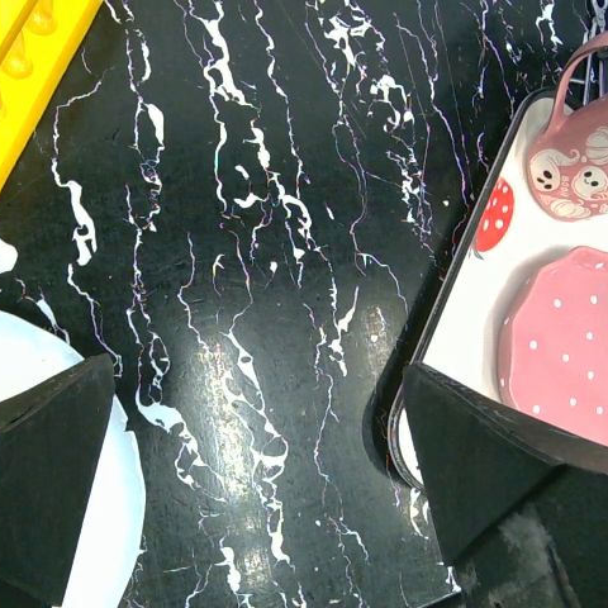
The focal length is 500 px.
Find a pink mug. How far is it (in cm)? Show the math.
Position in the image: (601, 157)
Endpoints: (599, 36), (599, 213)
Span in pixels = 213 - 36 = 177 px
Physical span ≈ 12.7 cm
Distance from the camera = focal length * physical span / span in pixels = 500 * 12.7 / 177 = 35.9 cm
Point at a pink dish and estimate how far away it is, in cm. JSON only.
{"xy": [584, 345], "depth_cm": 40.3}
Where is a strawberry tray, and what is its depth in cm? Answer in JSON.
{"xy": [511, 240], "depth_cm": 40.1}
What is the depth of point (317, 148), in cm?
35.7
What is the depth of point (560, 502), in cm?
7.3
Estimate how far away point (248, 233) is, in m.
0.335
